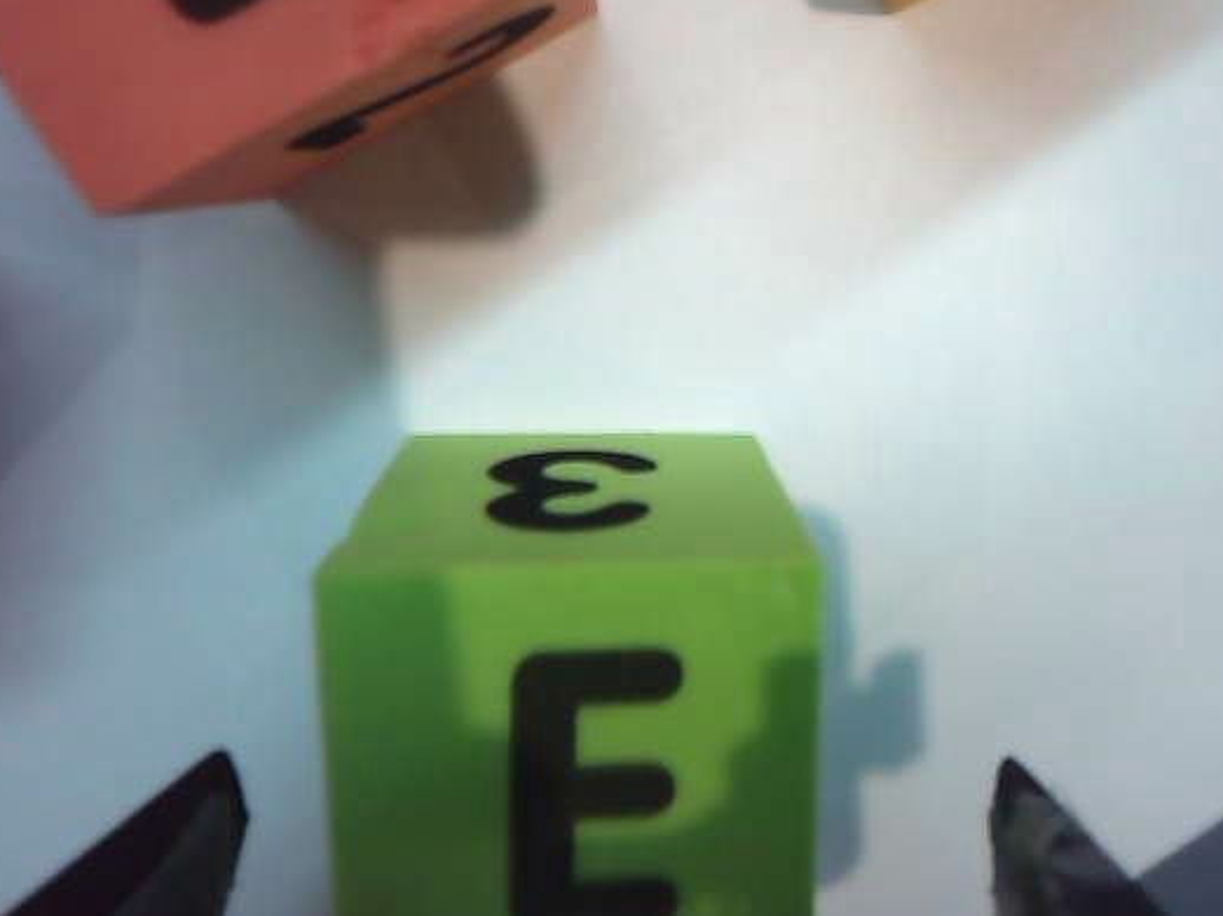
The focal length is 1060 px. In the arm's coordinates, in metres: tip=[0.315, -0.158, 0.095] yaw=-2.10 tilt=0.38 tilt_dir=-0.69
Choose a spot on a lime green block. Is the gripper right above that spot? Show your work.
Lime green block: pixel (568, 624)
Where the gripper would land: (615, 733)
Error right in the picture ~ -0.005 m
Error up in the picture ~ 0.012 m
Picture right, in the arm's axes = (cos(yaw), sin(yaw)) = (cos(-2.10), sin(-2.10)) = (-0.505, -0.863)
Picture up, in the arm's axes = (-sin(yaw), cos(yaw)) = (0.863, -0.505)
Move = error right * picture right + error up * picture up = -0.005 * (-0.505, -0.863) + 0.012 * (0.863, -0.505) = (0.013, -0.002) m
Target = tip + move = (0.315, -0.158) + (0.013, -0.002) = (0.328, -0.160) m
Distance to move = sqrt(0.013**2 + (-0.002)**2) = 0.013 m
Lined up (within 0.02 m)? 0.013 < 0.02, so yes
